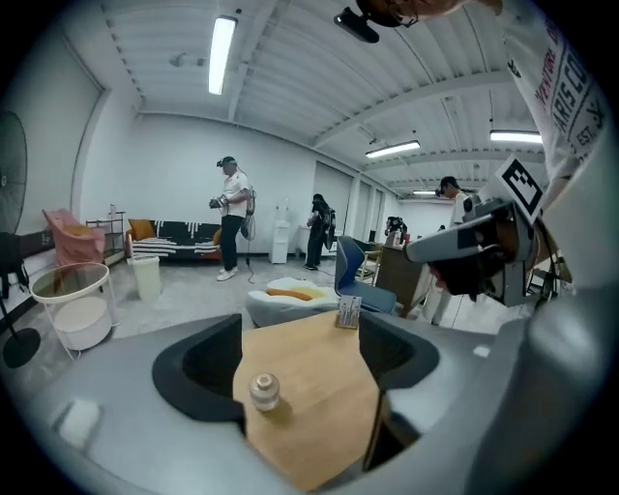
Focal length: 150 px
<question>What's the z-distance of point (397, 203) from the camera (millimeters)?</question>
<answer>about 5395 millimeters</answer>
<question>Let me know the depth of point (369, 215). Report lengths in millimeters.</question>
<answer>about 4882 millimeters</answer>
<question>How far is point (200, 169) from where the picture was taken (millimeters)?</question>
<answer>about 2177 millimeters</answer>
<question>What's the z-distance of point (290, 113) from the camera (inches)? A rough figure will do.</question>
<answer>about 85 inches</answer>
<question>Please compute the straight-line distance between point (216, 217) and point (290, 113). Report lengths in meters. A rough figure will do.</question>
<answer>about 2.44 meters</answer>
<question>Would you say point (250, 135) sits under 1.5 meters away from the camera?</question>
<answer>no</answer>
